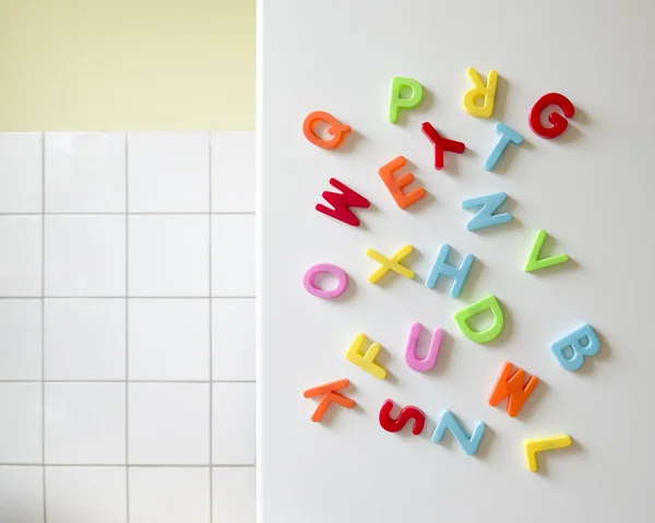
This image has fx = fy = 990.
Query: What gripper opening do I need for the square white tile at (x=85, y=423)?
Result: 3.8 inches
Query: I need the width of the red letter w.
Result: 1.4 inches
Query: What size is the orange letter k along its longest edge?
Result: 1.5 inches
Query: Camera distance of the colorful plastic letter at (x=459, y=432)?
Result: 31.2 inches
